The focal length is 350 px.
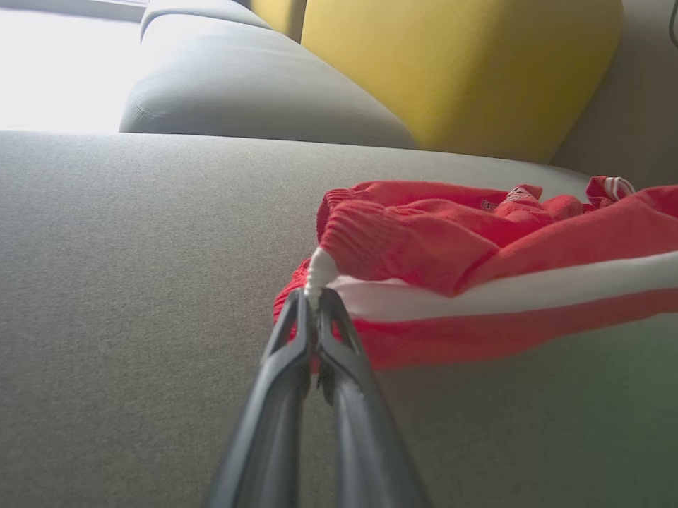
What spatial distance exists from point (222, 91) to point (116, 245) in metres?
0.47

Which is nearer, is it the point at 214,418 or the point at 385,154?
the point at 214,418

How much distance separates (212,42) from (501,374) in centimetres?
99.6

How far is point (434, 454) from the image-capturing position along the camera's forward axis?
0.583 feet

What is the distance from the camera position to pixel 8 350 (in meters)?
0.15

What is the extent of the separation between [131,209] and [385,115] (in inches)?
23.78

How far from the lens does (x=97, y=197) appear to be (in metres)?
0.24

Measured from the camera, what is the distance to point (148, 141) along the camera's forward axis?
0.34m

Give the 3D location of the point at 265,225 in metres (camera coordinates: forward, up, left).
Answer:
(0.263, 0.022, 0.057)

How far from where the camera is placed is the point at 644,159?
2.190 ft

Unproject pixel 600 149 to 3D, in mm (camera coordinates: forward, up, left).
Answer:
(725, 214, -531)

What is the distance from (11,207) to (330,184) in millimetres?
254

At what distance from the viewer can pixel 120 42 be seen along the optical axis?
1993 millimetres

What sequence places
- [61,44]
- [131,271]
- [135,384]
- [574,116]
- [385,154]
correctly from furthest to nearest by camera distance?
[61,44] → [574,116] → [385,154] → [131,271] → [135,384]

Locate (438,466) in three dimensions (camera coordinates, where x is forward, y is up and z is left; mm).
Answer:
(175, -105, -49)

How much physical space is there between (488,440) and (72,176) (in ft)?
1.14

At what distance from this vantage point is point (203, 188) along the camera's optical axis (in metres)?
0.28

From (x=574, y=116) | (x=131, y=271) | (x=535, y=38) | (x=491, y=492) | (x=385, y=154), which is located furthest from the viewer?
(x=574, y=116)

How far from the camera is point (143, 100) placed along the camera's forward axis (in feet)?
1.74

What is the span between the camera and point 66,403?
0.14m

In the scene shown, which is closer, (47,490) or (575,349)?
(47,490)

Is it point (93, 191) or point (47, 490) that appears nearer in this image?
point (47, 490)

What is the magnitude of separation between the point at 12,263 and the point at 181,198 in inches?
4.60
